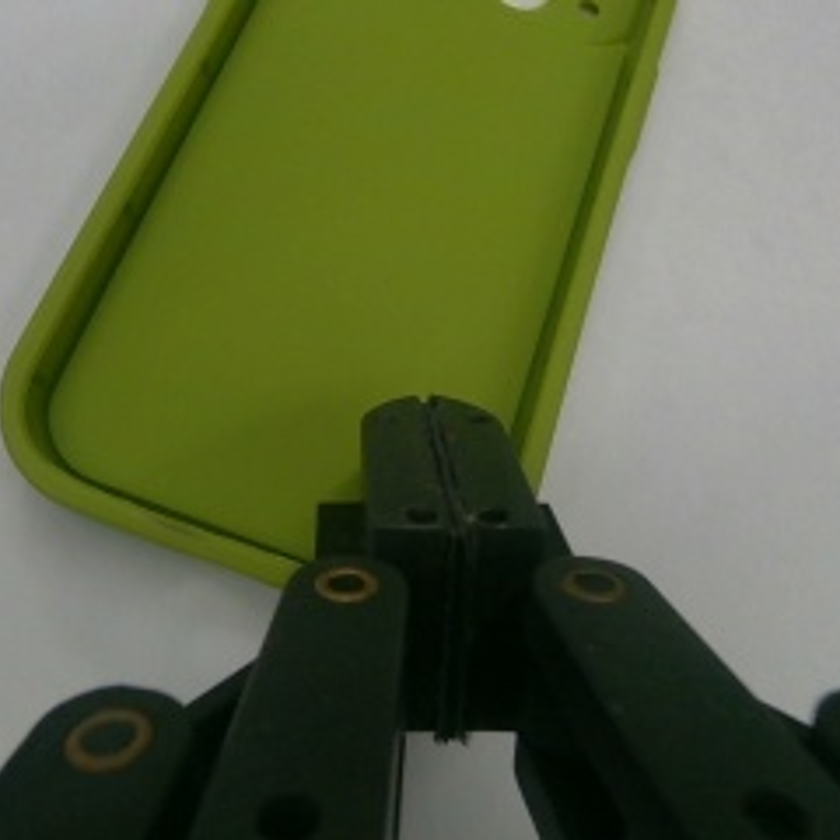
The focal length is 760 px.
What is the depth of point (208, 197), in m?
0.118
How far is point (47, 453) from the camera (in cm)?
11.3
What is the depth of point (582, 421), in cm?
12.6
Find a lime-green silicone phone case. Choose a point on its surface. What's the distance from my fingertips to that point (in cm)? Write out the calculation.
Where the fingertips would meet: at (412, 470), depth ≈ 11.4 cm
Lime-green silicone phone case: at (334, 260), depth ≈ 11.6 cm
Forward = object depth − fingertip depth = 11.6 − 11.4 = 0.2 cm
Right of the fingertips ≈ -1.2 cm
Down from the fingertips ≈ -3.2 cm
Distance = √(forward² + right² + down²) = √(0.2² + (-1.2)² + (-3.2)²) = 3.4 cm
